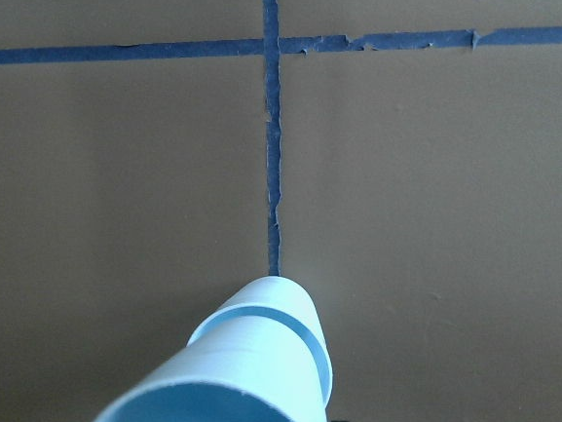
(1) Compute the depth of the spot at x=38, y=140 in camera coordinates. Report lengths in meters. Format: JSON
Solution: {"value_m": 0.314}
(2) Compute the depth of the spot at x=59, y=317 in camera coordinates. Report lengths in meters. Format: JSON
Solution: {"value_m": 0.333}
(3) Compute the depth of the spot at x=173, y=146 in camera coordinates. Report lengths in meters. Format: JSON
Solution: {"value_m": 0.305}
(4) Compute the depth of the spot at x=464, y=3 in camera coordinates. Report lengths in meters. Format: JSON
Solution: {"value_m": 0.273}
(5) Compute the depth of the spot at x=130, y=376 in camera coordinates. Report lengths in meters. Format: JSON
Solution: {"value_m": 0.335}
